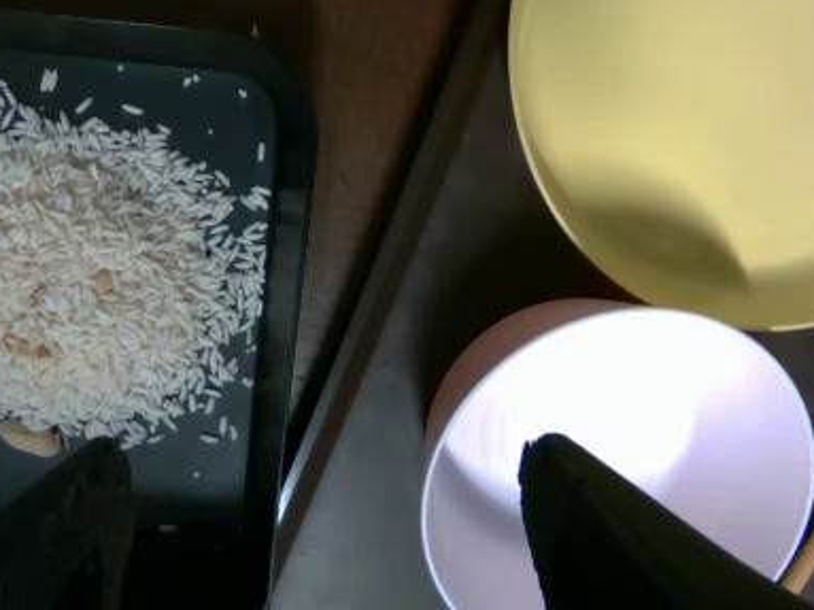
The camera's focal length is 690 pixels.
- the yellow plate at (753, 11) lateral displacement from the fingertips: right: 14 cm
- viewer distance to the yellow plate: 22 cm
